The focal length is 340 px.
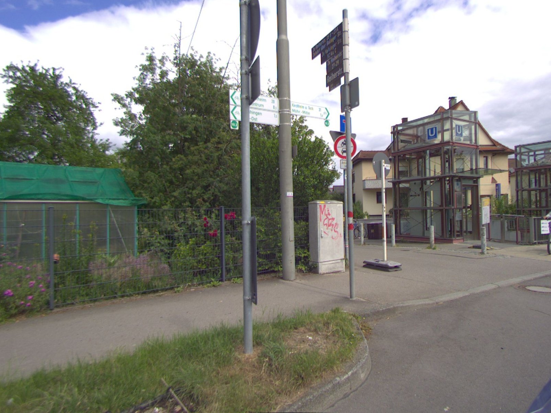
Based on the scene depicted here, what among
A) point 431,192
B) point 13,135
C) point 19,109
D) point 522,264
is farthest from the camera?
point 19,109

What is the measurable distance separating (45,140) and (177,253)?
1559 centimetres

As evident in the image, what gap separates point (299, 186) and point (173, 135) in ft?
13.2

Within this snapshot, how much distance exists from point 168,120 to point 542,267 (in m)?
10.1

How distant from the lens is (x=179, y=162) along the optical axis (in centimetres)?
890

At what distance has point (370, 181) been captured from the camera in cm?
3523

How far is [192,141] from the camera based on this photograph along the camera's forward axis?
10767mm

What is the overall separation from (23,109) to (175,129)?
1417 cm

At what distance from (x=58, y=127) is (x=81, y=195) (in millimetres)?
12305

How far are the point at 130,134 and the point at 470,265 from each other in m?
8.64

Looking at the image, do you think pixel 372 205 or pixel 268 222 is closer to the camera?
pixel 268 222

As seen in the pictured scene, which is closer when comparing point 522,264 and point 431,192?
point 522,264

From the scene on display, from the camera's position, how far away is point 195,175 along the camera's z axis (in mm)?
8942

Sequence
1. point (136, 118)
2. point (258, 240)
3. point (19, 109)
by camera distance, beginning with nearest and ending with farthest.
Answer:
point (258, 240), point (136, 118), point (19, 109)

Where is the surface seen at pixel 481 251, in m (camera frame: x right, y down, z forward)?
(6.26, 1.32, 10.09)

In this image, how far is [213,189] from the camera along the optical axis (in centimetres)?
839

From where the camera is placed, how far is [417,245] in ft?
40.8

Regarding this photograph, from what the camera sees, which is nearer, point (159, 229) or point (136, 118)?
point (159, 229)

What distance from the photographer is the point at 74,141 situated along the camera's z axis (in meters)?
19.0

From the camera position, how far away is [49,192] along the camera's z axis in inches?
293

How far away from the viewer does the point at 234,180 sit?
8911mm

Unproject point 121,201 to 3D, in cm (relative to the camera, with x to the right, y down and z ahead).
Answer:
(-369, -12, 840)

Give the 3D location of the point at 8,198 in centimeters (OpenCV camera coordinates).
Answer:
(-529, -15, 705)
